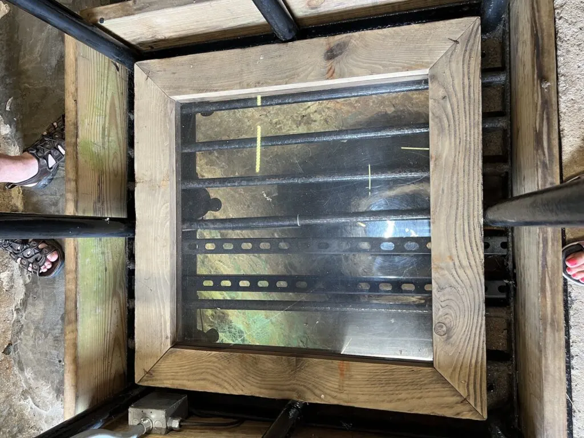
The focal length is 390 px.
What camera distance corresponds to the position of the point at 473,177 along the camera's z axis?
2.92 feet

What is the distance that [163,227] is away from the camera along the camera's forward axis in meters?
1.12

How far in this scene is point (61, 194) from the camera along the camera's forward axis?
61.1 inches

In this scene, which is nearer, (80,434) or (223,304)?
(80,434)

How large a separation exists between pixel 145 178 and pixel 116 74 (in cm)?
38

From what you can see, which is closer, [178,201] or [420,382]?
[420,382]

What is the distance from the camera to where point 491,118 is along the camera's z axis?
3.24 ft

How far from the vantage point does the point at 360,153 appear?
41.2 inches

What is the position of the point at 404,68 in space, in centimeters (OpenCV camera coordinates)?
(27, -36, 93)

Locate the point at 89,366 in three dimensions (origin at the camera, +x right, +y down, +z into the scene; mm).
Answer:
(-608, 445, 1170)

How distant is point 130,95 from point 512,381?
4.57ft

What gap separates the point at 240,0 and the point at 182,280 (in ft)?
2.54

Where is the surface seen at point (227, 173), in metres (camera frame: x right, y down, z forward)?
(-0.19, -0.14, 1.18)

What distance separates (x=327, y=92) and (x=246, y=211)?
1.35 ft

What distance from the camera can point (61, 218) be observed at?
2.88ft

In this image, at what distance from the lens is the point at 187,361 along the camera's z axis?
1.08m

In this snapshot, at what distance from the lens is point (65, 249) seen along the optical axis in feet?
3.90

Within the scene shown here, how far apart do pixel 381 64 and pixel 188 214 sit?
0.67 meters

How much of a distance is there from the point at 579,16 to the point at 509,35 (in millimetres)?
157

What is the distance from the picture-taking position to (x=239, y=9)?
0.99 m
